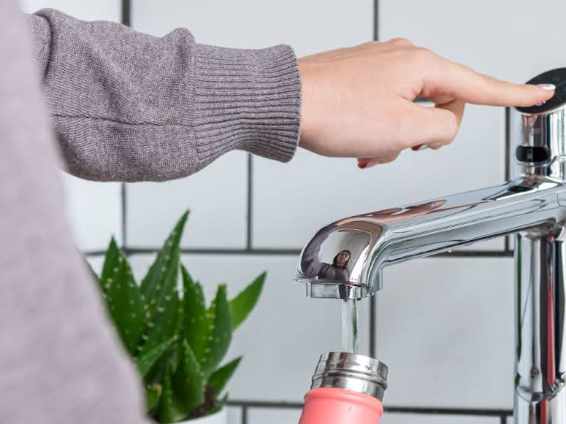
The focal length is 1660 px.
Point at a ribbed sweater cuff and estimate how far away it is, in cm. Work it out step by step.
Position in the image: (245, 99)
Endpoints: (226, 48), (277, 160)
Size in the image = √((277 − 226)² + (160 − 48)²) = 123 px
Physical size ≈ 7.9 cm
Depth = focal length × physical size / size in the image = 1660 × 7.9 / 123 = 106.6 cm
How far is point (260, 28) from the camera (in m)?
1.303
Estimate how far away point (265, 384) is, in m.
1.317
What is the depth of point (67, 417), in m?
0.645
